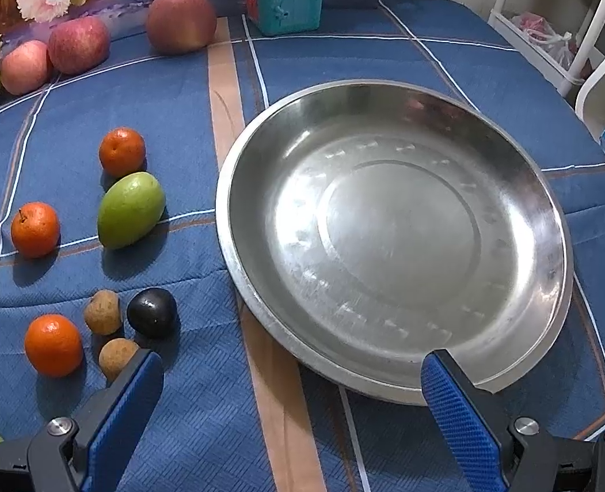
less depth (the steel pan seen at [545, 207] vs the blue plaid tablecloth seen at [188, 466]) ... blue plaid tablecloth
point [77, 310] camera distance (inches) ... 7.4
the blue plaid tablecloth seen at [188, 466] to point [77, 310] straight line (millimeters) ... 117
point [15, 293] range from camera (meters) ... 0.188
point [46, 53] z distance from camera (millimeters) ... 293
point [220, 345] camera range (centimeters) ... 18.5
